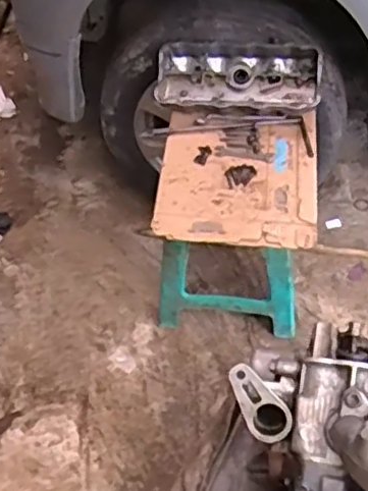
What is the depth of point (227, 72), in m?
1.272
